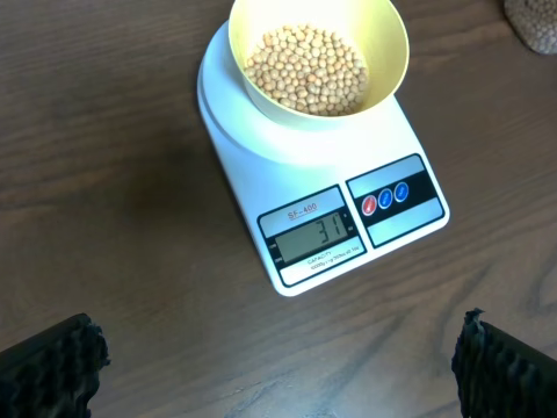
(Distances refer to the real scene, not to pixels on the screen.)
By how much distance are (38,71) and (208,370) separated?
26.8cm

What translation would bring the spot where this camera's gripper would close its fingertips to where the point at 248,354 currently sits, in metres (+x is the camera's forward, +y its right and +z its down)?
(0.171, -0.021, 0.069)

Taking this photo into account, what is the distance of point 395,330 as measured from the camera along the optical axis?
282mm

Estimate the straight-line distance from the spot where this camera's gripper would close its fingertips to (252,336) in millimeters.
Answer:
184

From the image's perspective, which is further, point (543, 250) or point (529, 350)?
point (543, 250)

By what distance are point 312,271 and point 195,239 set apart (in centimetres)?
9.0

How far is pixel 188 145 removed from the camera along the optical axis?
300 mm

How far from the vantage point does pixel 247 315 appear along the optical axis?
0.272 metres

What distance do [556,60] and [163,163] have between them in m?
0.390

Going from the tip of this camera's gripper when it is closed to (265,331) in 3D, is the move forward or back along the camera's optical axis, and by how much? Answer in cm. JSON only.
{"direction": "forward", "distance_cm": 17.6}

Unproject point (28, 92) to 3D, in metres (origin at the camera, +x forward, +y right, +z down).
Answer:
(0.296, -0.197, -0.092)

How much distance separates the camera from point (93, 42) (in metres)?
0.314

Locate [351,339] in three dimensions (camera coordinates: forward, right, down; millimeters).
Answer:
(277, 53, 96)

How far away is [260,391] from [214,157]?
17.6 centimetres

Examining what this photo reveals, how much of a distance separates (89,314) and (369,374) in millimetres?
202

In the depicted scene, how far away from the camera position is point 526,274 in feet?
1.002

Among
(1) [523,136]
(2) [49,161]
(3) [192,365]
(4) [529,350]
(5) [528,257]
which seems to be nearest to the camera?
(4) [529,350]

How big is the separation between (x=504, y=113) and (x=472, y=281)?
162 mm

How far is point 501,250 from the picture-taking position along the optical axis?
309 mm

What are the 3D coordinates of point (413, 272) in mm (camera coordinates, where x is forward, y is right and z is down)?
(295, 106, 50)

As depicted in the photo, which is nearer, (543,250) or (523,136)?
(543,250)

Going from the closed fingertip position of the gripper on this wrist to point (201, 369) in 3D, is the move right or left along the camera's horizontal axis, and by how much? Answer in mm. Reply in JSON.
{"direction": "left", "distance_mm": 54}

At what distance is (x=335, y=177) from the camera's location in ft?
0.929

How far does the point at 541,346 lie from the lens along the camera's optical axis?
11.48 inches

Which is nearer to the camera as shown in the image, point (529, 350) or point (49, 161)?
point (529, 350)

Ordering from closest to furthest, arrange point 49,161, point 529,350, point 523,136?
point 529,350 < point 49,161 < point 523,136

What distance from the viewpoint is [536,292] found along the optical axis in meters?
0.303
